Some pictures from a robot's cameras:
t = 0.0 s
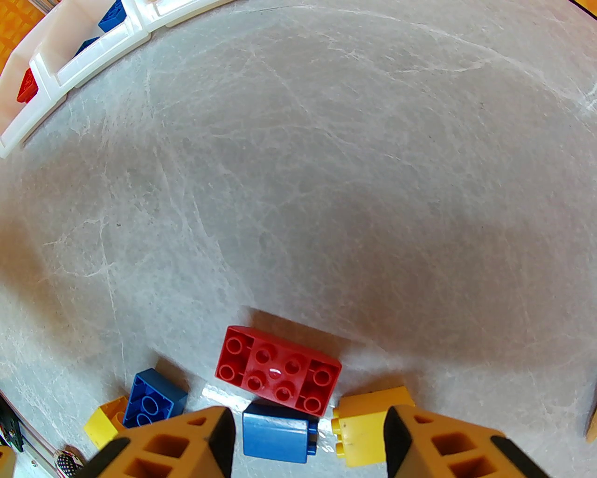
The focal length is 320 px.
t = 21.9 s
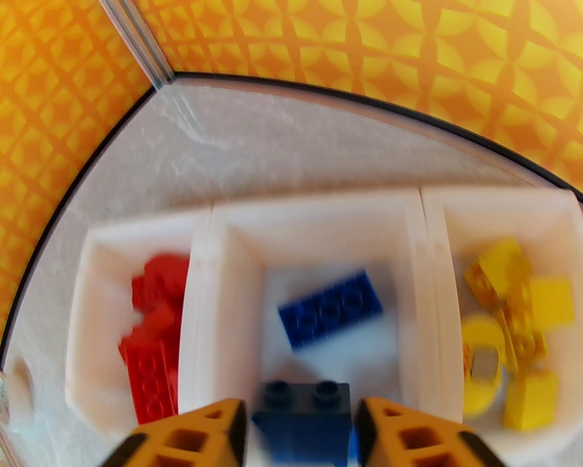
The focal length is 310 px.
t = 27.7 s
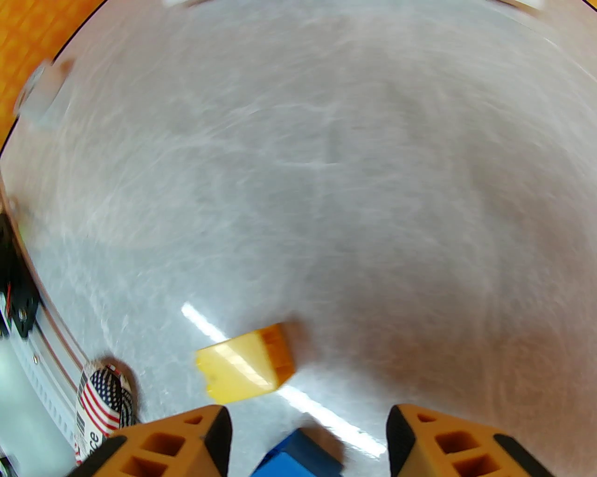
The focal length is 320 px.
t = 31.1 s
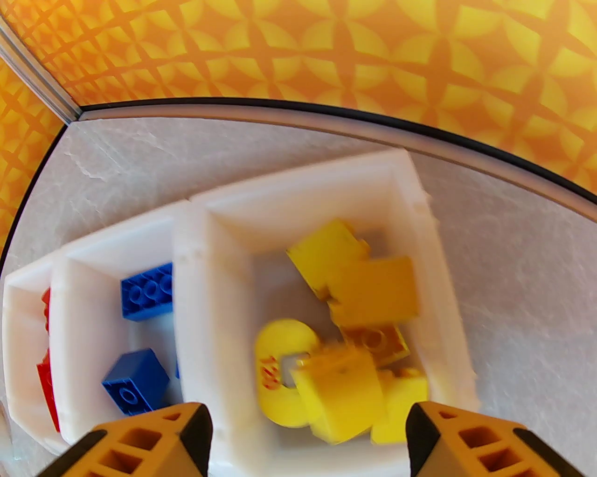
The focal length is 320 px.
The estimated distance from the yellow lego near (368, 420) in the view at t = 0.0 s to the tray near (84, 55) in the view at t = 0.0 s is three hundred fifty-six millimetres.
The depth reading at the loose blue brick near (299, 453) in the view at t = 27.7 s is one hundred forty-five millimetres.
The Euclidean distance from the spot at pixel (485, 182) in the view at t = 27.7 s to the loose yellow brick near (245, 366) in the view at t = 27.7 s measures one hundred seventy-five millimetres.
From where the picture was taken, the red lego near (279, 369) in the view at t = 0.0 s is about one hundred fifty-seven millimetres away.
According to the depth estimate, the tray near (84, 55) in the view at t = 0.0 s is one hundred eighty-one millimetres from the camera.
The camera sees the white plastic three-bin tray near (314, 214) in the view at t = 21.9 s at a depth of one hundred seventy millimetres.
